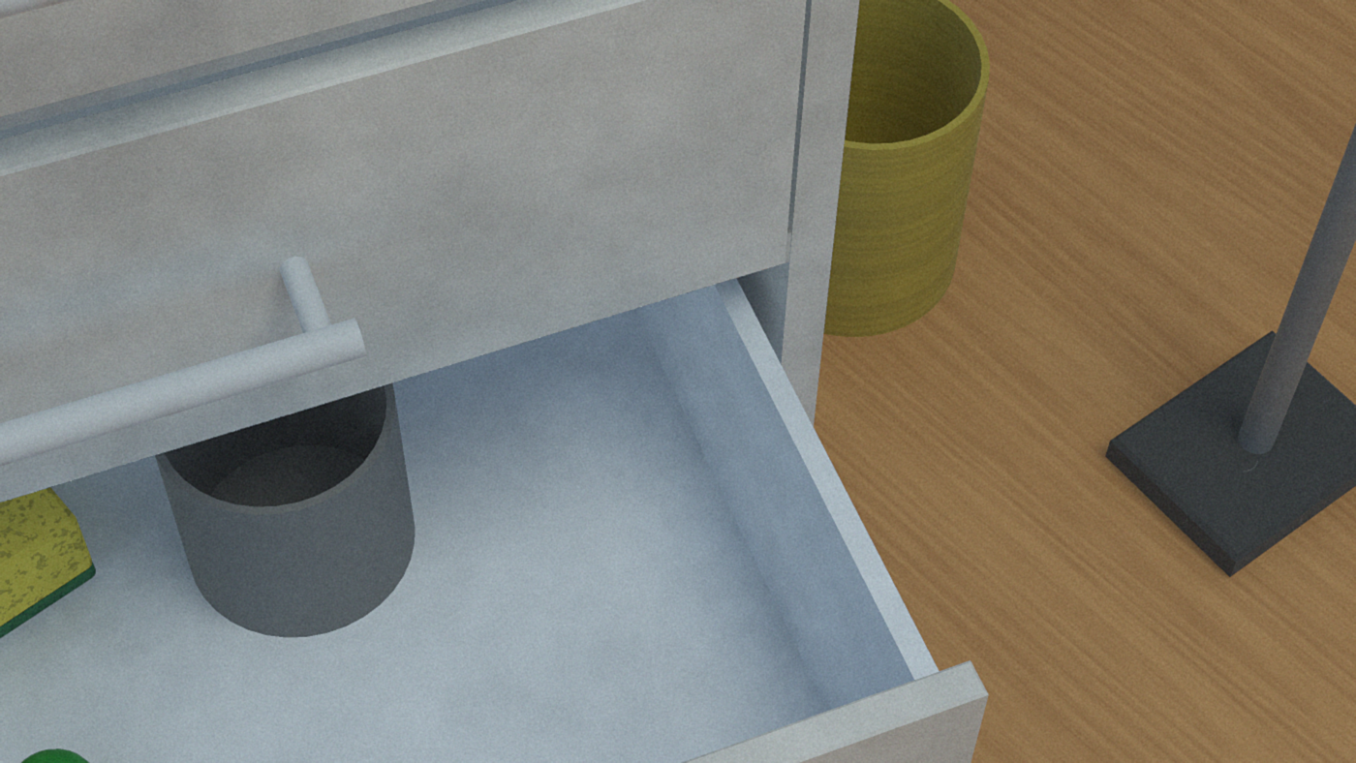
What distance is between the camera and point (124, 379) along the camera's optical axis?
25.48 inches

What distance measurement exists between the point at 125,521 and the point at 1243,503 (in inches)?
16.31

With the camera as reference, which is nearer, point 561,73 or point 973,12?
point 561,73

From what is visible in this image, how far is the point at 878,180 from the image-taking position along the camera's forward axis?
841 millimetres

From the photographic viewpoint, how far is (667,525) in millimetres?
846

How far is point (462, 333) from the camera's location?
690 millimetres

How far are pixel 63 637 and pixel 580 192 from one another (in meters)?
0.286

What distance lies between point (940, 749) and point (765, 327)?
7.10 inches

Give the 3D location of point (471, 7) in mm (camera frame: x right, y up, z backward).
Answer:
(-71, 128, -786)

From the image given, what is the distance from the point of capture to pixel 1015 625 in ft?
2.771

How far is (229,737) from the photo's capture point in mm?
794

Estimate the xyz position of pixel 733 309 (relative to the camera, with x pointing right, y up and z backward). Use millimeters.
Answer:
(19, 24, -770)

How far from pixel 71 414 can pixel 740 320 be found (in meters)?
0.246

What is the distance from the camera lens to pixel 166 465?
0.761m

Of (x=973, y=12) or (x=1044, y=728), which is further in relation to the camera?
(x=973, y=12)

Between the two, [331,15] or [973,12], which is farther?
[973,12]

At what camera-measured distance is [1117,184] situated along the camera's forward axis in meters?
0.968
